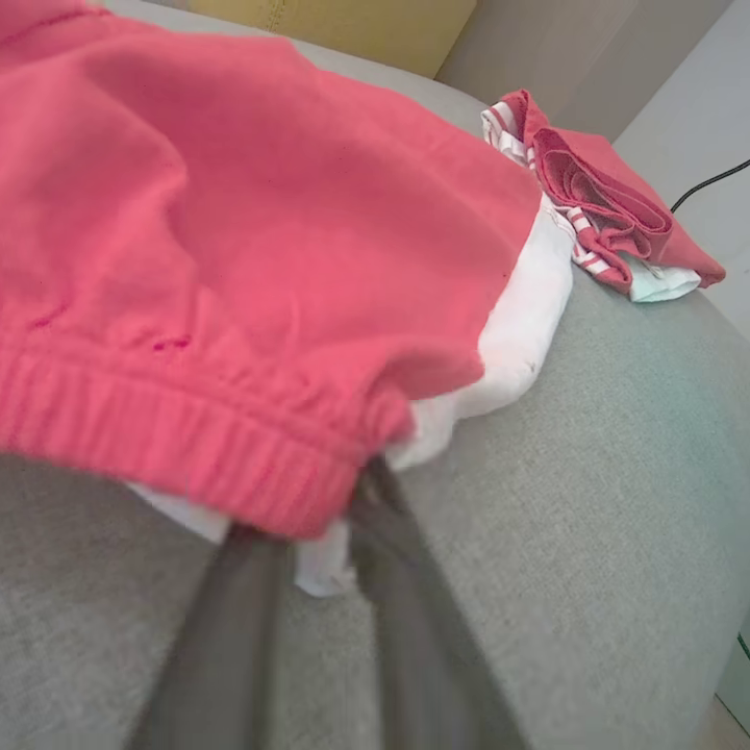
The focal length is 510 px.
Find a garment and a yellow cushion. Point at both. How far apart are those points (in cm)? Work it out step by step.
Garment: at (635, 251), depth ≈ 30.7 cm
Yellow cushion: at (399, 32), depth ≈ 56.6 cm
Gap across the image ≈ 34.0 cm
Depth gap = 56.6 - 30.7 = 25.9 cm
Total distance = sqrt(gap across the image^2 + depth gap^2) = sqrt(34.0^2 + 25.9^2) = 42.7 cm
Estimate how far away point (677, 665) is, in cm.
17.8
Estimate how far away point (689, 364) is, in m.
0.318
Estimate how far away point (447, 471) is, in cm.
16.0
